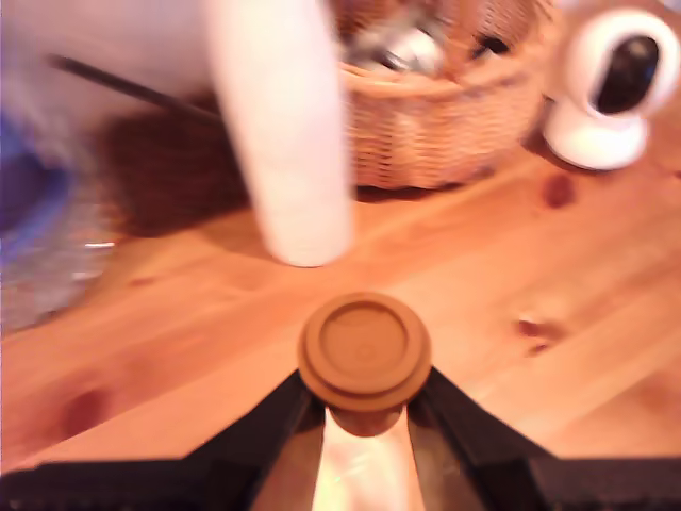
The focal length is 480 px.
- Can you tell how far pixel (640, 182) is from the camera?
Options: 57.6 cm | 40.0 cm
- 40.0 cm
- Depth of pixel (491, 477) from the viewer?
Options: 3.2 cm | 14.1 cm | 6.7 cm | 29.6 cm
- 6.7 cm
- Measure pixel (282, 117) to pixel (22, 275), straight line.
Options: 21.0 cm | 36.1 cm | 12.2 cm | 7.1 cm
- 21.0 cm
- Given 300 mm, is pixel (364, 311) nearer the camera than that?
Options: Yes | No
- Yes
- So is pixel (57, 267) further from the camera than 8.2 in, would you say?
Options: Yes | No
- Yes
